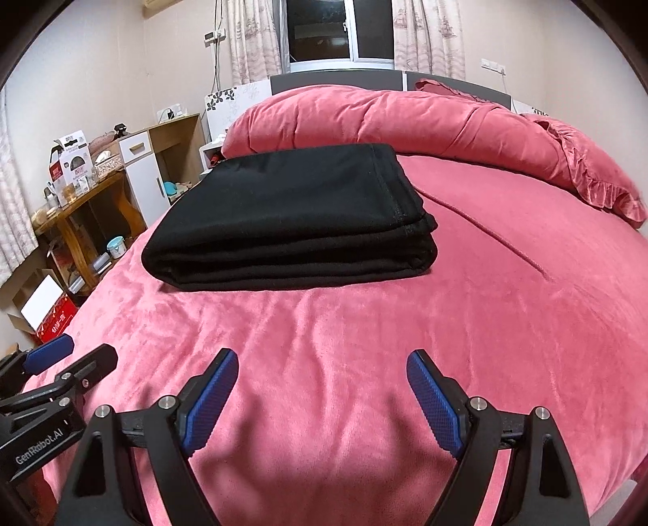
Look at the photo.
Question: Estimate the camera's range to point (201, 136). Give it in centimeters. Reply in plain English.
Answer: Measured from the camera, point (201, 136) is 172 centimeters away.

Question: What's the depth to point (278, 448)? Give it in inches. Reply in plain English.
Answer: Relative to the camera, point (278, 448) sits at a depth of 5 inches.

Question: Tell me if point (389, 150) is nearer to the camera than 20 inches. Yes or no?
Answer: Yes

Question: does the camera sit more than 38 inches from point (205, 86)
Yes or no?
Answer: Yes

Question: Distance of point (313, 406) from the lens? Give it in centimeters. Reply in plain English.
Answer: The estimated depth of point (313, 406) from the camera is 15 centimeters.

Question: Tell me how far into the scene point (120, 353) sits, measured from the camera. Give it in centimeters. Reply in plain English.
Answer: Along the camera's viewing axis, point (120, 353) is 18 centimeters out.

